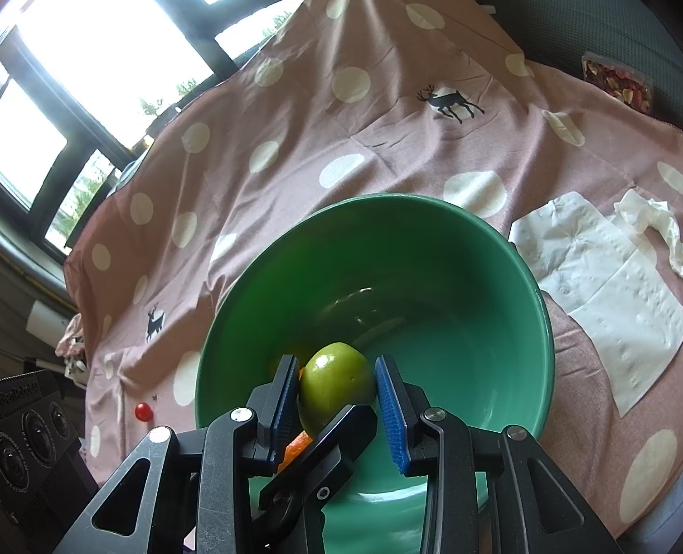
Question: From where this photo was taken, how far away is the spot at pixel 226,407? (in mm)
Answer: 163

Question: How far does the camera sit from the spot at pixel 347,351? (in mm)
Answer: 113

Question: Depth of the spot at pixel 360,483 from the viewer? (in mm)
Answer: 143

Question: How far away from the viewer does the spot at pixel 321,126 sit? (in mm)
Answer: 409

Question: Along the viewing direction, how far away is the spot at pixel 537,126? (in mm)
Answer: 231

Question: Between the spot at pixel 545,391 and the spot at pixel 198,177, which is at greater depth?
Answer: spot at pixel 198,177

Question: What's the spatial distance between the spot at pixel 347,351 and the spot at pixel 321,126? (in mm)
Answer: 407

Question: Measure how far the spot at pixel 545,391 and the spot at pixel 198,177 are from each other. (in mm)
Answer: 562

